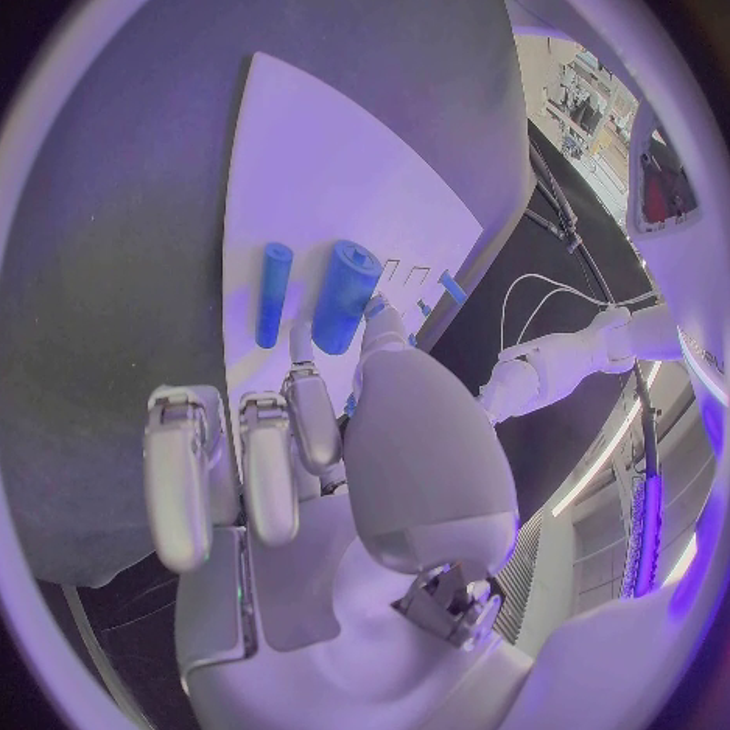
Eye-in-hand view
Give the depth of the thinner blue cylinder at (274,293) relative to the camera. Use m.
Around 0.095 m.
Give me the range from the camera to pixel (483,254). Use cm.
About 42.6 cm from the camera.
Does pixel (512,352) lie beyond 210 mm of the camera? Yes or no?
Yes
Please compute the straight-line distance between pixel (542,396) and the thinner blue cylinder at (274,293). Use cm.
I'd say 44.3 cm.
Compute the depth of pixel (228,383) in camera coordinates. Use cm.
Around 13.1 cm.
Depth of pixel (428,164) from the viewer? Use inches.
Estimated at 4.9 in.
